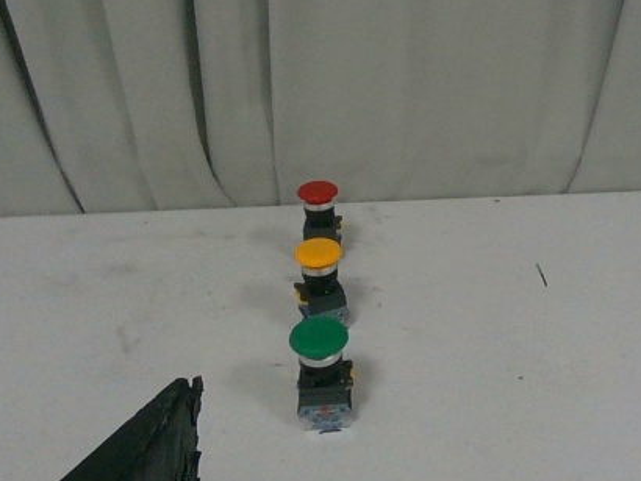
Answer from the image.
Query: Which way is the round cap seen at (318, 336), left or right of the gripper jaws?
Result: Pretty sure it's left.
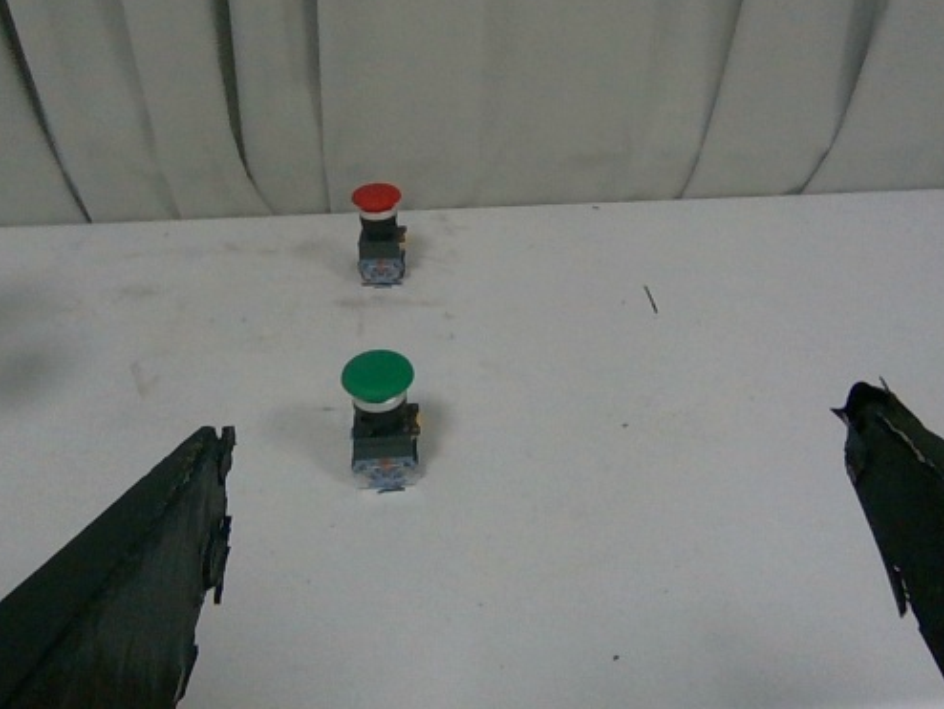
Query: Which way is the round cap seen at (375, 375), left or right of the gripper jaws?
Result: Pretty sure it's left.
